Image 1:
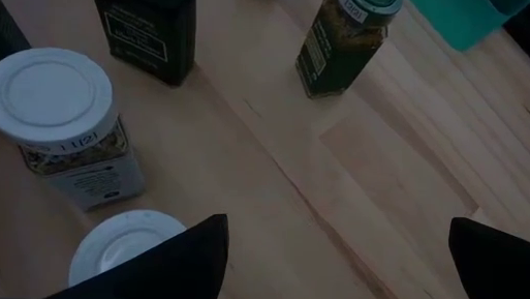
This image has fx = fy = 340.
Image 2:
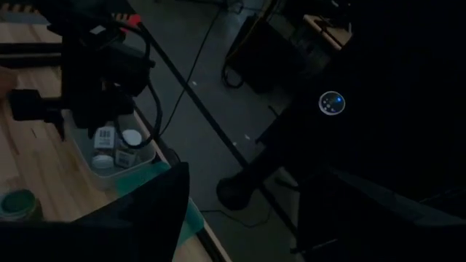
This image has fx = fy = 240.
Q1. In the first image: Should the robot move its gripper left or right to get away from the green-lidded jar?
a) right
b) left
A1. b

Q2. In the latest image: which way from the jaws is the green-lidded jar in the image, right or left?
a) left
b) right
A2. a

